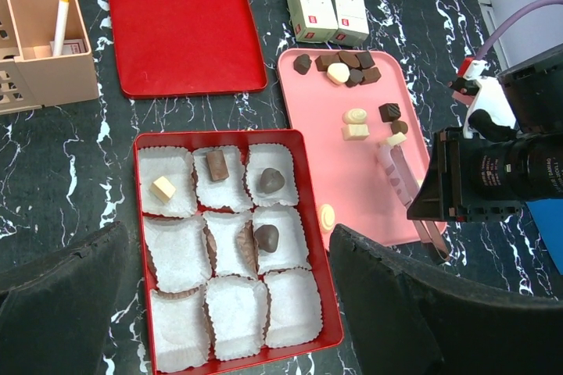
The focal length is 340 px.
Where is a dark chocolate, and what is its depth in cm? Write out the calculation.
Position in the image: (265, 234)
Opposite edges: (266, 224), (266, 251)
Span in pixels = 251 - 224 = 27 px
Real span ≈ 3.2 cm
Depth = focal length * real span / span in pixels = 340 * 3.2 / 27 = 40.3 cm
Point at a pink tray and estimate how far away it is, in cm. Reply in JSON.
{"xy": [353, 187], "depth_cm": 47.8}
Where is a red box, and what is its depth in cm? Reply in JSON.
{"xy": [199, 140], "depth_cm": 39.6}
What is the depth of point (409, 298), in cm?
8.3
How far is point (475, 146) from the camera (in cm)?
34.1
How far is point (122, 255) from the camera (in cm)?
14.4
